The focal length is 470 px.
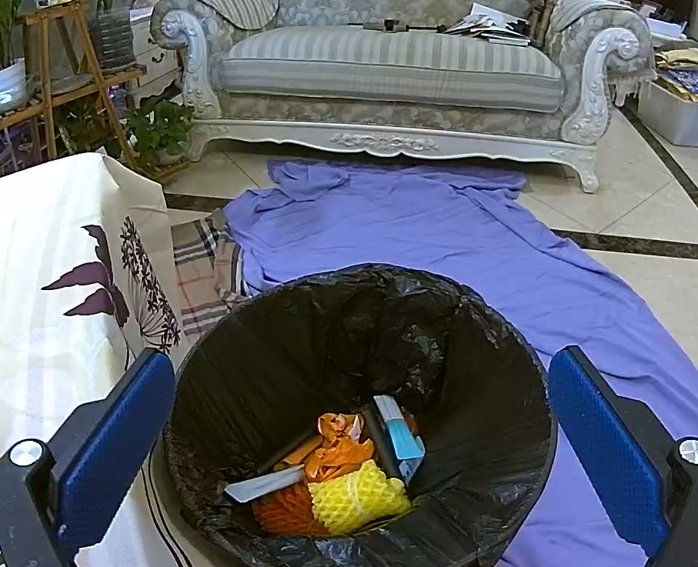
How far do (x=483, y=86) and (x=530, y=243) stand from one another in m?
0.552

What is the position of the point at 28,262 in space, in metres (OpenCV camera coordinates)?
(-0.258, -0.008, 0.319)

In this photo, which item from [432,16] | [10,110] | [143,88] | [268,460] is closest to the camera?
[268,460]

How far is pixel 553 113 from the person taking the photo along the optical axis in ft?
4.836

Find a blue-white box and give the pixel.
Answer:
(401, 438)

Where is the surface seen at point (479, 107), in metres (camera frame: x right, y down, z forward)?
(0.453, -0.601, 1.513)

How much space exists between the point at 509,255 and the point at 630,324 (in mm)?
408

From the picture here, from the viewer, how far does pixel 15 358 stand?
0.798 ft

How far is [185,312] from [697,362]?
131.7 centimetres

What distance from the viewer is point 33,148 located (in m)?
1.372

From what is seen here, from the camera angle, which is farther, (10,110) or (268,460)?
(10,110)

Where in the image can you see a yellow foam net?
(359, 496)

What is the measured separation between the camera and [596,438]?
0.084 meters

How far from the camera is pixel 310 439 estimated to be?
1.384ft

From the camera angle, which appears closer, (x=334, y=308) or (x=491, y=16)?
(x=334, y=308)

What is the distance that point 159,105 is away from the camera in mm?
1554

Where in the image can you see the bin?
[362, 550]

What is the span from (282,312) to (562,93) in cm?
142.8

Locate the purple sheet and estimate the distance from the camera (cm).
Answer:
(439, 235), 140.2 cm

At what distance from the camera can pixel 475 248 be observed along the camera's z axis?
4.416 feet

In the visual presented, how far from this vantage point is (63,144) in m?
1.333
